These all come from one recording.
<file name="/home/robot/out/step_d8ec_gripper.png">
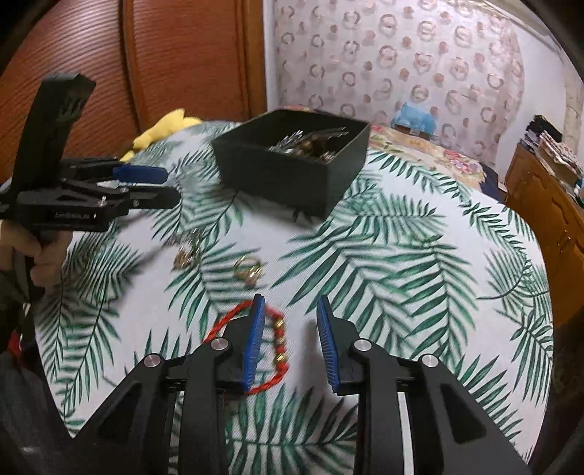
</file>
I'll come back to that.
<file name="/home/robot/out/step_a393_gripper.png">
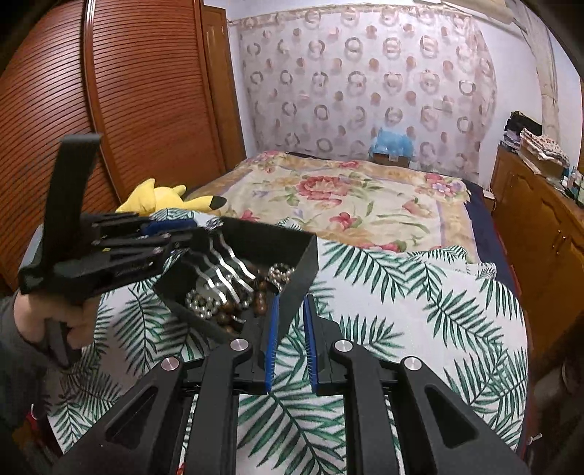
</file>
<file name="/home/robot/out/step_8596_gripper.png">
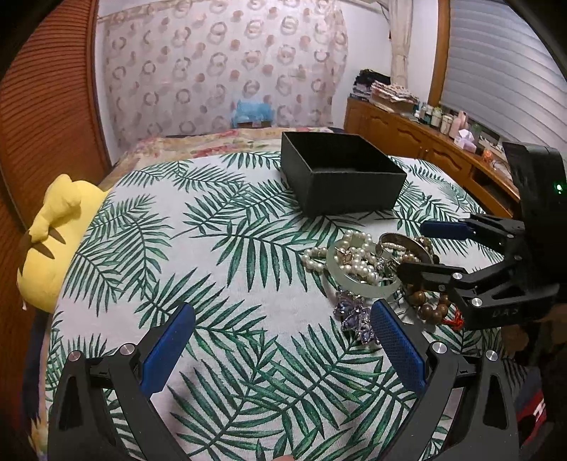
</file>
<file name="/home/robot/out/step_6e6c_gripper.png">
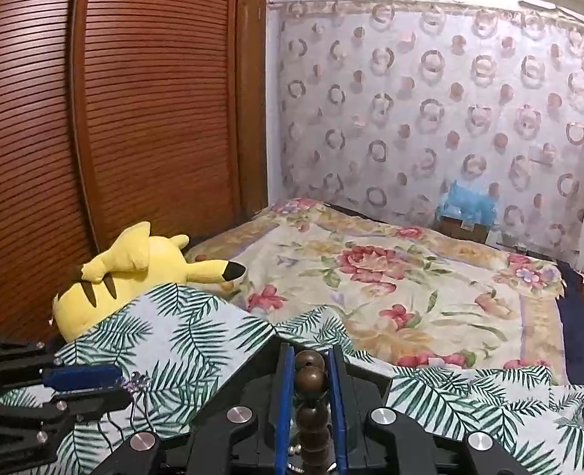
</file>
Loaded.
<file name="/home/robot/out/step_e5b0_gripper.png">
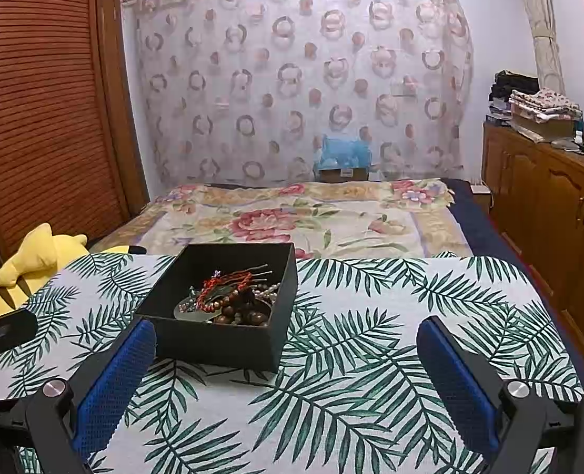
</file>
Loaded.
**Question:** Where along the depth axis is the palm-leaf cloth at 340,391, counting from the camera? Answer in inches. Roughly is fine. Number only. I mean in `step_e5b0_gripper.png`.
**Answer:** 9

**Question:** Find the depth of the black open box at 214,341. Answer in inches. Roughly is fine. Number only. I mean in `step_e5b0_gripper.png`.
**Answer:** 10

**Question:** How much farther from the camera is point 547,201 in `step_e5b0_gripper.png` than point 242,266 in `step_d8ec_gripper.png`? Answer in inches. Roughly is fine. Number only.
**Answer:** 40

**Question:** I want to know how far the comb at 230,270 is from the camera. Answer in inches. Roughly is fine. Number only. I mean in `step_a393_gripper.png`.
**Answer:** 10

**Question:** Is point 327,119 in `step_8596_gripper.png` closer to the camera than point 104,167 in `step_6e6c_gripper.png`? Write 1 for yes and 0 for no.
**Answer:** 0

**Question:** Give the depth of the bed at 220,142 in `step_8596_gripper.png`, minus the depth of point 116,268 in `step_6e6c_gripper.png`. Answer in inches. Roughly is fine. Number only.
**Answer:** 18

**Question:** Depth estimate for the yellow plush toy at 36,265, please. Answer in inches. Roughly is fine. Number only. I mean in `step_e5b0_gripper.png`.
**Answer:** 24

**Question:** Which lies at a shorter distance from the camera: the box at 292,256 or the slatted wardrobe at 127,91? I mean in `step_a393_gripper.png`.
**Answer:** box

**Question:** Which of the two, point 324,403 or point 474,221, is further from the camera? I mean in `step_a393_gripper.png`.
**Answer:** point 474,221

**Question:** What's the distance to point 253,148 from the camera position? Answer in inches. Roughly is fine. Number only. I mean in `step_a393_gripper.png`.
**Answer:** 90

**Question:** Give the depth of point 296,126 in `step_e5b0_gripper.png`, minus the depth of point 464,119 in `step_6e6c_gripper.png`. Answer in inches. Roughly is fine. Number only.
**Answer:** 18

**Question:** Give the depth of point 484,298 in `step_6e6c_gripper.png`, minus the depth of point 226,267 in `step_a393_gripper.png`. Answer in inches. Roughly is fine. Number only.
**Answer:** 25

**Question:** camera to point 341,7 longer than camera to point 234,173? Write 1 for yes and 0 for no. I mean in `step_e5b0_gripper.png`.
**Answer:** 0

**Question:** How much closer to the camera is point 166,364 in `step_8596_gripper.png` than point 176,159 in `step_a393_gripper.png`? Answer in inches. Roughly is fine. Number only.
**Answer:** 37

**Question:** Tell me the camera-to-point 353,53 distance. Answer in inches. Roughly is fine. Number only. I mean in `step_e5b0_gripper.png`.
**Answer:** 71

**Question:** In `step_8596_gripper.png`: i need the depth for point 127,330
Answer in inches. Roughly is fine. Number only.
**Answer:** 5

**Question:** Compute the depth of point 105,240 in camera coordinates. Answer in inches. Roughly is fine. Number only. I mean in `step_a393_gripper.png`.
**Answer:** 5

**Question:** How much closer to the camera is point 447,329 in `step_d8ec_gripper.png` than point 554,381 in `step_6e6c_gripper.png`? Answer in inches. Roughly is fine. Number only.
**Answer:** 16

